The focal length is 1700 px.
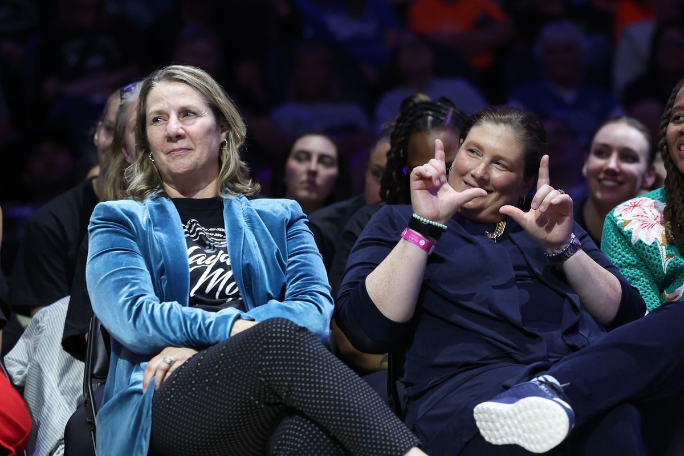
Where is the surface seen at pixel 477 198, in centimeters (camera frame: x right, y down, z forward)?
(36, -8, 446)

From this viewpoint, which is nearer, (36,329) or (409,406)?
(409,406)

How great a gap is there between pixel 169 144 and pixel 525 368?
4.11ft

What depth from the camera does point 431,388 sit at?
13.5 ft

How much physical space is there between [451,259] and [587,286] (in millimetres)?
351

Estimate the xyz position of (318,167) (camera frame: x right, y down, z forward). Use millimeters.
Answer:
(-108, -285, 7957)

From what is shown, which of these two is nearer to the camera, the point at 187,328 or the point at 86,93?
the point at 187,328

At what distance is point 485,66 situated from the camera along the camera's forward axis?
11.6 m

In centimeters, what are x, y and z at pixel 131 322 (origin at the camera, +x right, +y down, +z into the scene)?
(-49, 22, 396)

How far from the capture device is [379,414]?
3.60 metres

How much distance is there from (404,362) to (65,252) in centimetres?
216

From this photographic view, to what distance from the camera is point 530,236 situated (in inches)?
170

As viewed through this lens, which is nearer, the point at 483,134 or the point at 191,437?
the point at 191,437

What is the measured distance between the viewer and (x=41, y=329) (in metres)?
5.31

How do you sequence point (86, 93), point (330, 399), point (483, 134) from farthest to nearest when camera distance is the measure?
point (86, 93) > point (483, 134) > point (330, 399)

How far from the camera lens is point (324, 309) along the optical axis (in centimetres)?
433

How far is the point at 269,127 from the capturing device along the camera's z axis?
1044cm

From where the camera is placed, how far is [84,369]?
5141mm

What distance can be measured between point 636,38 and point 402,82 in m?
1.82

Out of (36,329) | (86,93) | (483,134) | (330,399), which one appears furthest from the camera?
(86,93)

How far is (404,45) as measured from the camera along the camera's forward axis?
11.2m

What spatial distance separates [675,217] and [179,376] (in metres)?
1.81

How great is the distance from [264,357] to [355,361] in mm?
1895
